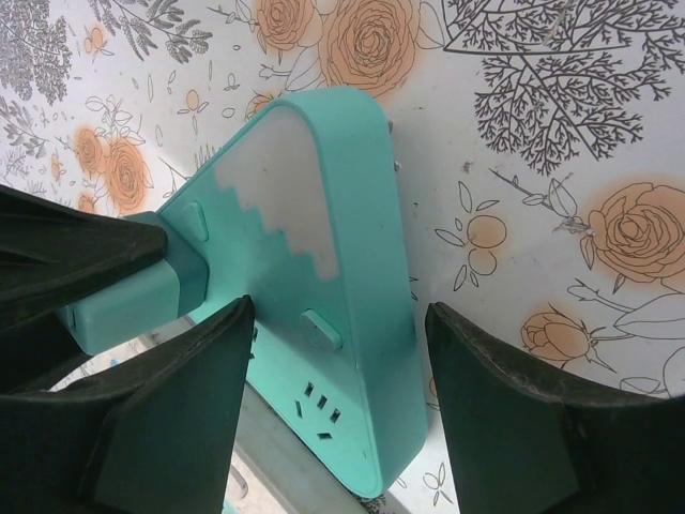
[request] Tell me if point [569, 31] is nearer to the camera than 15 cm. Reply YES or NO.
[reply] YES
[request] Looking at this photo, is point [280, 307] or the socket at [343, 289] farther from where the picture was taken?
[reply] Probably point [280, 307].
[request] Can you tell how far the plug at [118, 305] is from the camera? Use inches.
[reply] The depth is 5.3 in.
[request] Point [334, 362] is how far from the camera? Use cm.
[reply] 13.1 cm.
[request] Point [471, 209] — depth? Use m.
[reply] It's 0.138 m away.
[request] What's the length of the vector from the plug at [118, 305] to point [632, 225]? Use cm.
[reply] 15.6 cm or so.
